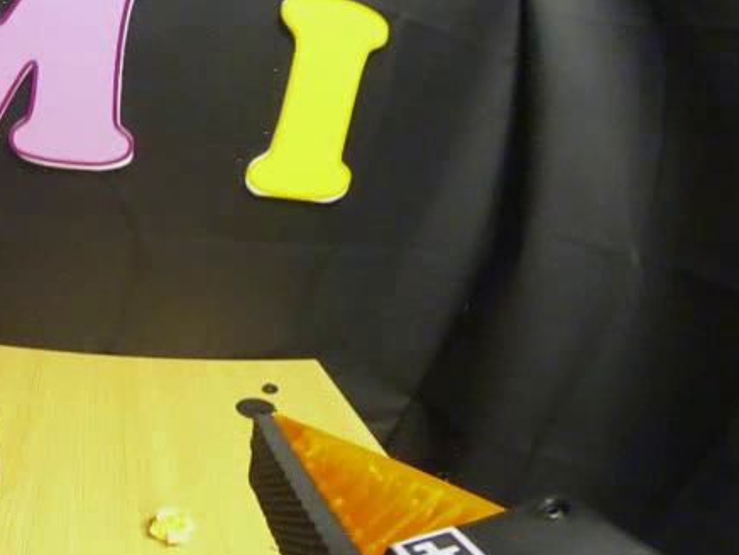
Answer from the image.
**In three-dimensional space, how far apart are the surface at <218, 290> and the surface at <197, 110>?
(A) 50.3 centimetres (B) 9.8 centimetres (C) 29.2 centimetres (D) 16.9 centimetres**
C

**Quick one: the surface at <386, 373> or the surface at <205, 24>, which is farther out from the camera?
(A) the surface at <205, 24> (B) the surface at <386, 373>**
B

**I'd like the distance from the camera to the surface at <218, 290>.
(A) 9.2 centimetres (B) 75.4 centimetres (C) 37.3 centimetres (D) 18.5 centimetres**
B

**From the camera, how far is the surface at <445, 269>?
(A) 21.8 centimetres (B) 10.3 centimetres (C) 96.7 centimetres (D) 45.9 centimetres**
C

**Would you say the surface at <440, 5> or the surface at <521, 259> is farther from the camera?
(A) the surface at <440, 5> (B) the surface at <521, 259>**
B

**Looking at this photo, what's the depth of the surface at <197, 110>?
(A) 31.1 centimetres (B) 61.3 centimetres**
B

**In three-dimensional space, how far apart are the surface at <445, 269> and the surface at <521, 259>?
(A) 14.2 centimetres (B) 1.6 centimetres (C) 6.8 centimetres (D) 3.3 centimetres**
A

